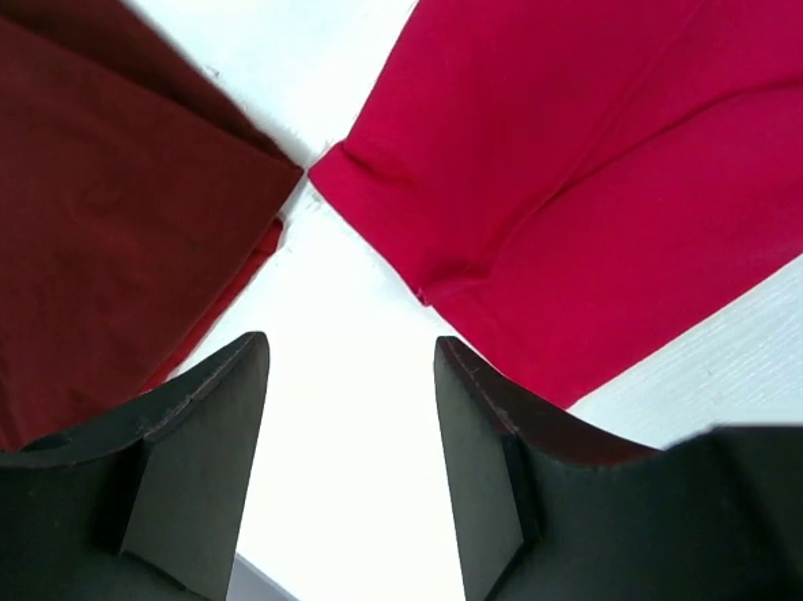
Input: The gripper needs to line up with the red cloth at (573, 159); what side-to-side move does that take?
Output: 0.107m right
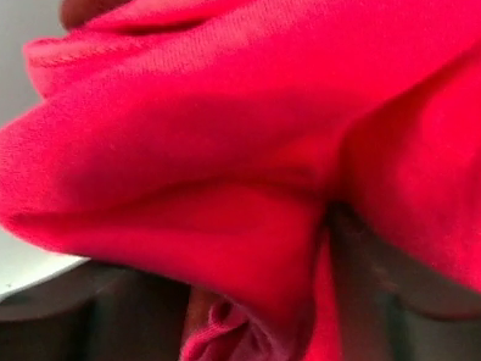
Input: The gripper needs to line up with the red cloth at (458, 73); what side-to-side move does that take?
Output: 0.044m right
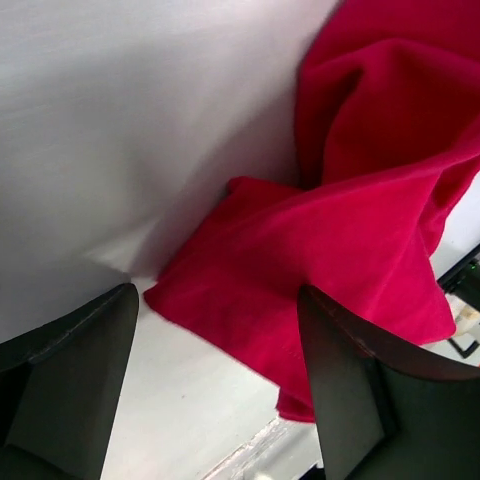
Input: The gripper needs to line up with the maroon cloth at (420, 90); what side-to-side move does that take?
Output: 0.062m right
